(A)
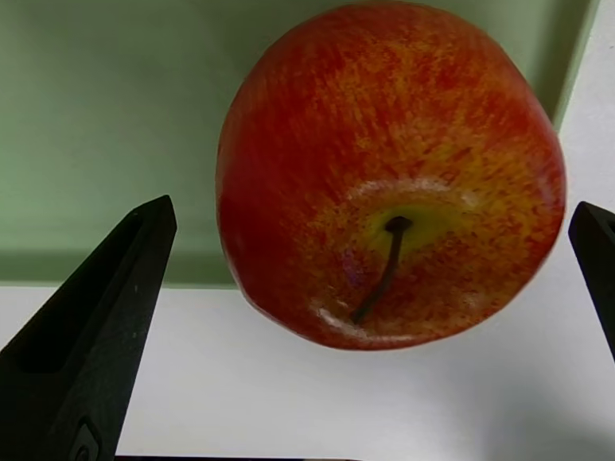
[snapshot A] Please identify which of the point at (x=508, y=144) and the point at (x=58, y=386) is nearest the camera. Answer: the point at (x=58, y=386)
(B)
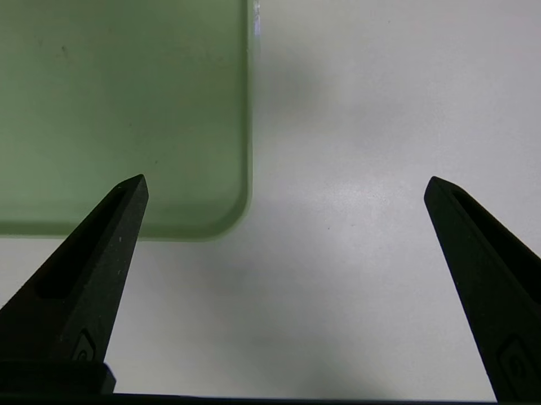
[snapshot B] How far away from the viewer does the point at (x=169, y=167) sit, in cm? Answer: 23.3cm
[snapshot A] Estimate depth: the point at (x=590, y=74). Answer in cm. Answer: 15.8cm
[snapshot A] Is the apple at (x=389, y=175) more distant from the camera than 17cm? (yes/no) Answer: no
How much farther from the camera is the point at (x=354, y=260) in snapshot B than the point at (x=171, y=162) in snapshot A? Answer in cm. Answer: 7.8cm
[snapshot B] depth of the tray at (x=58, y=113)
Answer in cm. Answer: 22.2cm
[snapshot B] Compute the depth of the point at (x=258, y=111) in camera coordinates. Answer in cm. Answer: 22.8cm
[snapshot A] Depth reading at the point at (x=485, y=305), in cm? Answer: 11.7cm
